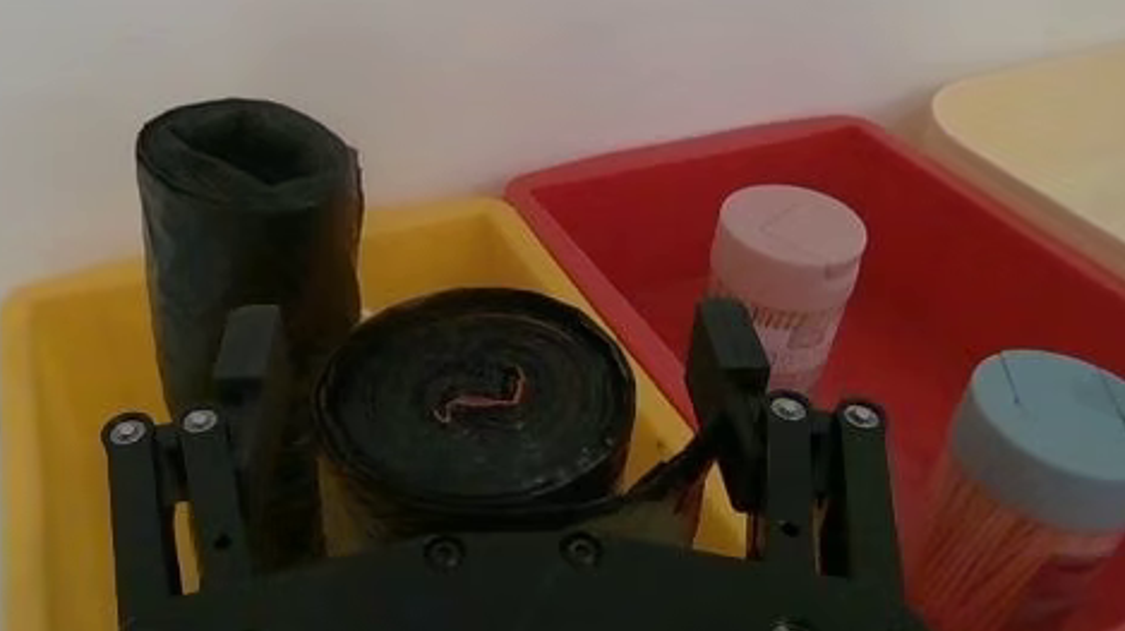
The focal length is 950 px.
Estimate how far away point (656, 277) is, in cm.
42.4
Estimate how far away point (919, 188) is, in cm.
40.8
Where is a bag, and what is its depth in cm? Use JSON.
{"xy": [473, 423], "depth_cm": 13.4}
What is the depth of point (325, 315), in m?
0.214
